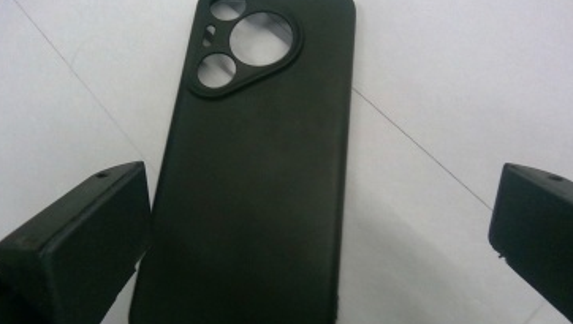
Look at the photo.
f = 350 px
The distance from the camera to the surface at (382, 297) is 13.4 centimeters.
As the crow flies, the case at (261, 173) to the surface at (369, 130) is 5.2 centimeters.
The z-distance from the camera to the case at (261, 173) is 14.3 centimeters.
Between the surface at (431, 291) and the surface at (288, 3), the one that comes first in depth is the surface at (431, 291).
